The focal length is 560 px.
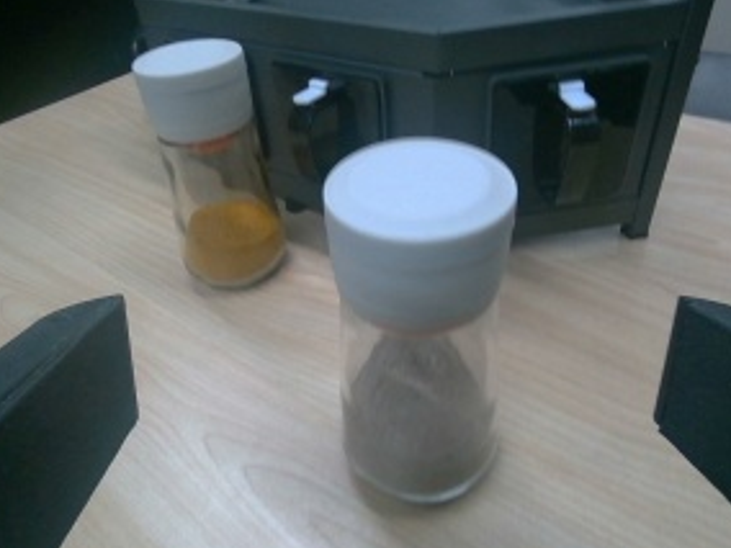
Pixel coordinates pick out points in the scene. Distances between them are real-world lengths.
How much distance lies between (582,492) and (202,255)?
0.243 meters

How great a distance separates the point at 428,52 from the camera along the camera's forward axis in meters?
0.283

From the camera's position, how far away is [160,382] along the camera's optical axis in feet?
0.993

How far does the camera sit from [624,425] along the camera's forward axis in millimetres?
263

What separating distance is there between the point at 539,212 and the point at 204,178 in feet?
0.662

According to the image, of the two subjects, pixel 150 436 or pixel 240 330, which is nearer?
pixel 150 436

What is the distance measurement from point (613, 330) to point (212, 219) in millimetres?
236

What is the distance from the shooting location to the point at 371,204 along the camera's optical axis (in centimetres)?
16.4

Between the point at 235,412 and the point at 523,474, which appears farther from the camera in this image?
the point at 235,412

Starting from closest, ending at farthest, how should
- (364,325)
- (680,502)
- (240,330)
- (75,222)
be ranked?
(364,325) → (680,502) → (240,330) → (75,222)

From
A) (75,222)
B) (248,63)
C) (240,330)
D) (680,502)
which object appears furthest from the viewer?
(75,222)

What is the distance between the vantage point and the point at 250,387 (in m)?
0.296

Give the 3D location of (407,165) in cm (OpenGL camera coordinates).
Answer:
(1.3, 3.4, -17.8)

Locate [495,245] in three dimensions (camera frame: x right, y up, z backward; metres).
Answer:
(0.037, 0.008, -0.162)

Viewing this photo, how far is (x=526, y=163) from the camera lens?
32.5 cm

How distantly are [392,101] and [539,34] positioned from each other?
8.1 cm

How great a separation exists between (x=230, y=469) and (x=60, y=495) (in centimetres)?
19.7

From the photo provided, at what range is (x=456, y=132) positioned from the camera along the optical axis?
308 millimetres

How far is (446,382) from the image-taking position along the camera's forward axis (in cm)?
19.3

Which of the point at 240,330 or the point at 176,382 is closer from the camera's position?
the point at 176,382

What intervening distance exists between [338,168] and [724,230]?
1.020 feet

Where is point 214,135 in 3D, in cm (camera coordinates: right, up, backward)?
(-8.1, 7.4, -29.6)

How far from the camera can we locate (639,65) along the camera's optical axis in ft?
0.966
